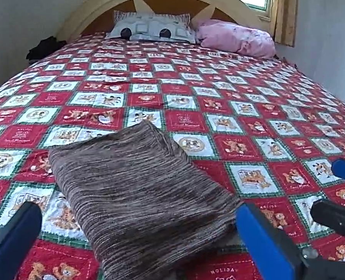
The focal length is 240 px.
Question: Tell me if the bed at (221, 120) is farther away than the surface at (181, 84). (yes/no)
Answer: No.

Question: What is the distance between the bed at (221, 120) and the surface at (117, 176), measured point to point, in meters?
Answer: Around 0.345 m.

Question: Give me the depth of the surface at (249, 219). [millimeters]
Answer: Around 103 mm.

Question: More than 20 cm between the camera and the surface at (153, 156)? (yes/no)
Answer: Yes.

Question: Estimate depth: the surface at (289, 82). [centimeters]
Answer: Around 104.8 cm.

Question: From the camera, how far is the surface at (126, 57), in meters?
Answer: Around 1.044 m.

